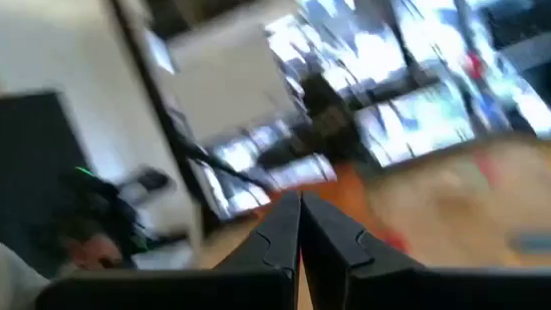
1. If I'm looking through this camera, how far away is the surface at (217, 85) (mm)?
3385 mm
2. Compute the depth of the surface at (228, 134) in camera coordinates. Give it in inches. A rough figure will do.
136 in
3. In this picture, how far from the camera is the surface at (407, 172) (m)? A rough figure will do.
0.75 m
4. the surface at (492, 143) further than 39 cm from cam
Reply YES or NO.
YES
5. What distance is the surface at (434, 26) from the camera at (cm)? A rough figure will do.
234 cm
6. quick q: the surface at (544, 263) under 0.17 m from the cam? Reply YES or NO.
NO
